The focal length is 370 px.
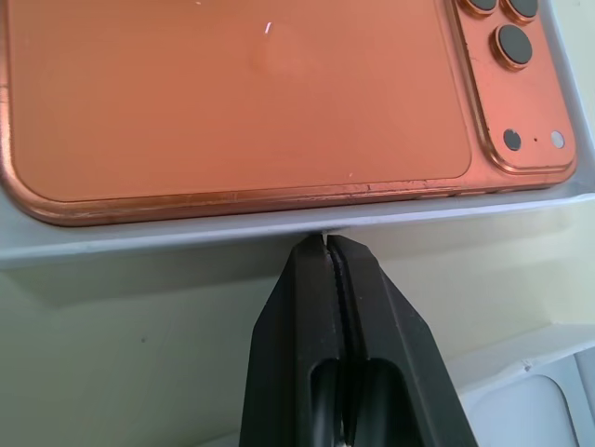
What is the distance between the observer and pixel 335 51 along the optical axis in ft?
0.31

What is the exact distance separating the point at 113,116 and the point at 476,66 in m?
0.10

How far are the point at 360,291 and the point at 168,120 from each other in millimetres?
53

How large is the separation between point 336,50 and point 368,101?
0.62 inches

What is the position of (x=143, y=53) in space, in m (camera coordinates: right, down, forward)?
(-0.033, -0.037, 0.079)

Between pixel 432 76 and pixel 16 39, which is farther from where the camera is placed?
pixel 432 76

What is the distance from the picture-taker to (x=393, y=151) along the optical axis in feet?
0.31

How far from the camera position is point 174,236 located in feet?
0.25

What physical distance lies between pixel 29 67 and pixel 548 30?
0.15m

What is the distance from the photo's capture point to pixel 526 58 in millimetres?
115

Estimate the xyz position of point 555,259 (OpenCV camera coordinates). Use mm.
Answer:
(110, 15, 152)

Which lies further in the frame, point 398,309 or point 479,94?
point 479,94

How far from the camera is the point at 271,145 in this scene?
3.26 inches

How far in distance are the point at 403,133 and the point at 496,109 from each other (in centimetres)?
3.5

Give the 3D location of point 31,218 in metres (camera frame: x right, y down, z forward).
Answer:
(-0.051, -0.001, 0.071)

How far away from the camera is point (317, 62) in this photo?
0.09 metres

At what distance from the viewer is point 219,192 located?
7.7 centimetres

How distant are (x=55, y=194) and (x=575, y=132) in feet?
0.51

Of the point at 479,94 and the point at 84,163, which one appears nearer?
the point at 84,163

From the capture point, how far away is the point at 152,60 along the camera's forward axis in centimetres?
8.0

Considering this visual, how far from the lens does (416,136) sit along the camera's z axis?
0.10m
